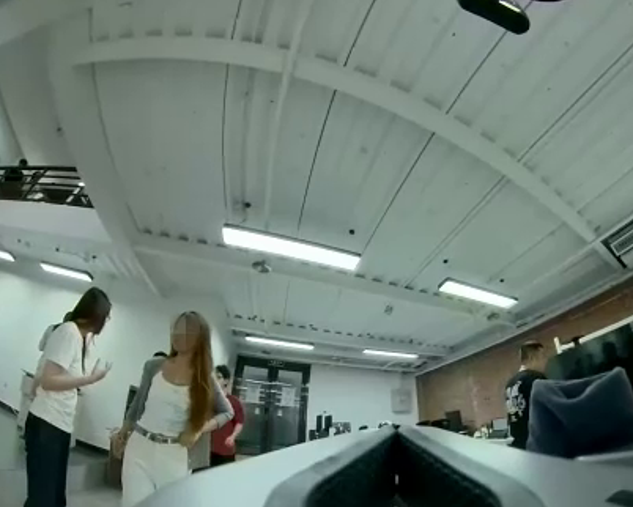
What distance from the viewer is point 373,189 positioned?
6.631 feet

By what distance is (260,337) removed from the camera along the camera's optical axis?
13.258 ft

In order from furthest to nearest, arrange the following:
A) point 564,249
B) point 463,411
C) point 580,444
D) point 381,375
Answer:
point 381,375 → point 463,411 → point 564,249 → point 580,444

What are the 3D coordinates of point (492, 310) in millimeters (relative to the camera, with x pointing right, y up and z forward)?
(2721, -819, 2967)

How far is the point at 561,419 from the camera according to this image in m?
0.060

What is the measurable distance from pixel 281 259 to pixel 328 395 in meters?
3.548

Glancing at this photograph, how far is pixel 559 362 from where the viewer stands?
4.738 ft

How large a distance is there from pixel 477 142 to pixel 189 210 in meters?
2.625

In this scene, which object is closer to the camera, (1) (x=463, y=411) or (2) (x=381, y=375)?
(1) (x=463, y=411)

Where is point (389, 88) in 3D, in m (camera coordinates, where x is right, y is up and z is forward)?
(0.373, 1.023, 1.325)

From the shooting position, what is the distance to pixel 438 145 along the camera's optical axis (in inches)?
62.83

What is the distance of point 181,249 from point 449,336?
192.27 inches

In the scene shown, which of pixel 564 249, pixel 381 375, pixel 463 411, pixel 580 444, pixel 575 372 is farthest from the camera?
pixel 381 375

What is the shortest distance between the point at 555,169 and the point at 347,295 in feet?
9.552

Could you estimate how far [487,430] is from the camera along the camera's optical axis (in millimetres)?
2619

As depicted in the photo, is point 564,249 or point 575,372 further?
point 564,249

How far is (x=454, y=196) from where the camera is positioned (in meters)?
1.866

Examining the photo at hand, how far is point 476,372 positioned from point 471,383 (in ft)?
0.884

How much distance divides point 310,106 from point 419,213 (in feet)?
4.181

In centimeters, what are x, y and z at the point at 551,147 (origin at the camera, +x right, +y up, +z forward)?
(170.7, 97.3, 125.9)

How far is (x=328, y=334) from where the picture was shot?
14.999 ft

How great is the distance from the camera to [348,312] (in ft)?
12.697

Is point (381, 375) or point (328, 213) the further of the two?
point (381, 375)
